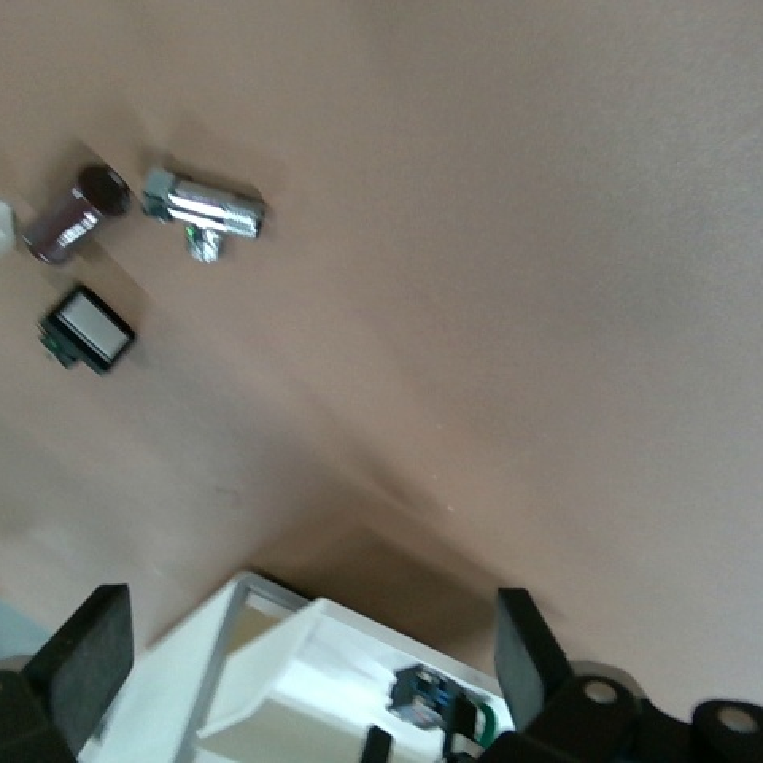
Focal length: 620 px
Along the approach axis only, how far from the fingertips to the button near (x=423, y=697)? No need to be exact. 26 cm
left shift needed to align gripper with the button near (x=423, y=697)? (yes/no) No
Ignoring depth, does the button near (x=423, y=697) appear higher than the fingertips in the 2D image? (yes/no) No
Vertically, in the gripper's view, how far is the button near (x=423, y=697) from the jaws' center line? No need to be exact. Down 18 cm
